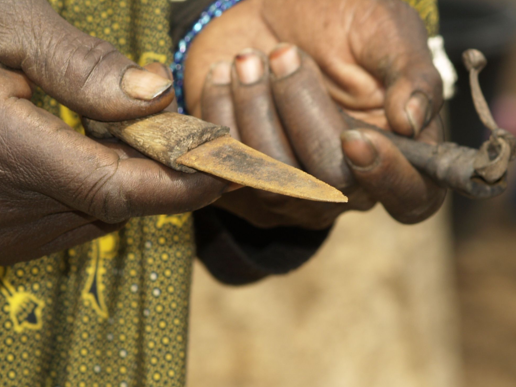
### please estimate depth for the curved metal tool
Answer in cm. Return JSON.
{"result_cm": 46.3}

